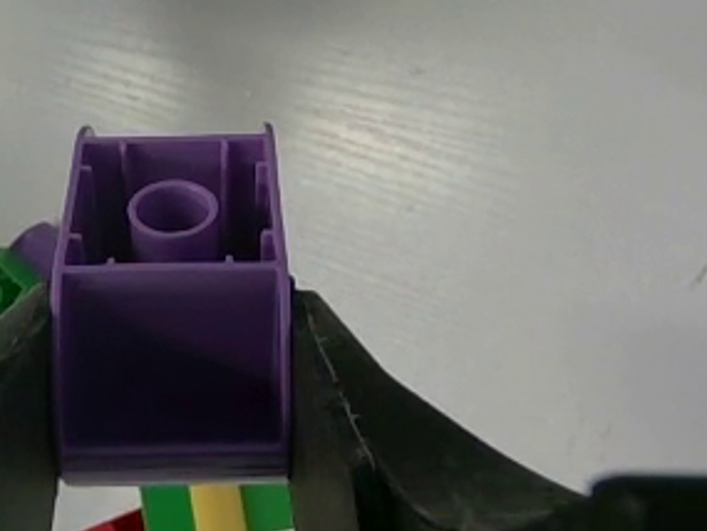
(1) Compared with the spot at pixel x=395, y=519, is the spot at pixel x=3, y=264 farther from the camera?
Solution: yes
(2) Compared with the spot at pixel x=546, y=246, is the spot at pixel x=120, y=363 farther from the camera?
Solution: no
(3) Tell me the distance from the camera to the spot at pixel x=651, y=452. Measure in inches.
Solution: 15.2
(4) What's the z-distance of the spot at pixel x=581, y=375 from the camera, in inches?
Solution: 15.4
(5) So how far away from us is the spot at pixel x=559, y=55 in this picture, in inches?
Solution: 15.5
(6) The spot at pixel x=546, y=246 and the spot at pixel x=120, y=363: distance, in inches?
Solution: 11.3
